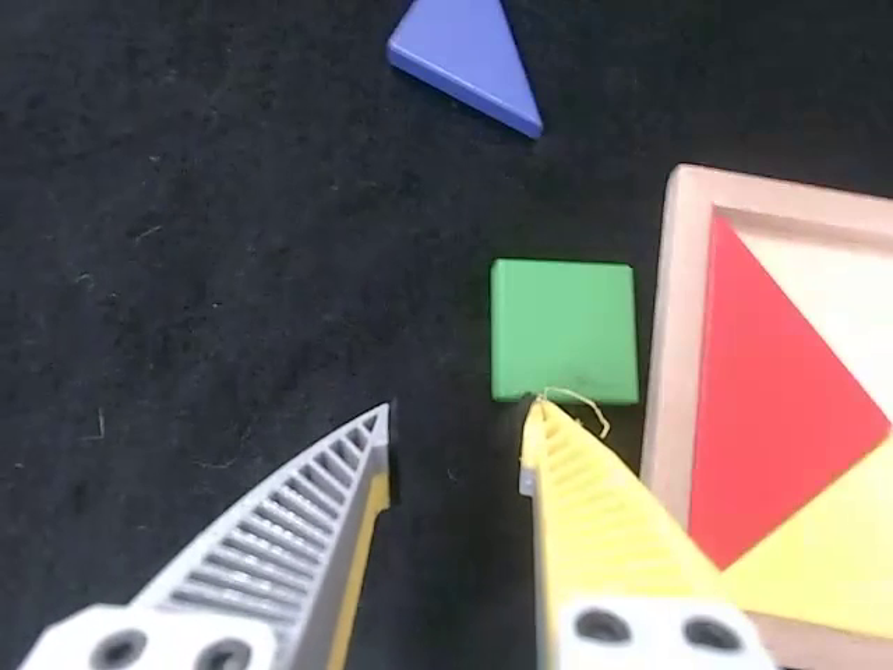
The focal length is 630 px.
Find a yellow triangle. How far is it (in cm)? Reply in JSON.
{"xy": [823, 560], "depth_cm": 14.7}
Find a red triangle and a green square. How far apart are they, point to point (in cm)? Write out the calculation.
Red triangle: pixel (775, 405), depth: about 15.4 cm
Green square: pixel (565, 331), depth: about 15.5 cm
Difference in the image plane: about 5.3 cm
Depth difference = 15.5 - 15.4 = 0.1 cm
Total distance = sqrt(difference in the image plane^2 + depth difference^2) = sqrt(5.3^2 + 0.1^2) = 5.3 cm
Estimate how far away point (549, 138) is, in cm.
17.4
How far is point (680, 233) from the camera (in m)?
0.164
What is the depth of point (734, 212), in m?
0.168
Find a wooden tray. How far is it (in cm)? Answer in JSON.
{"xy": [669, 321], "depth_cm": 15.8}
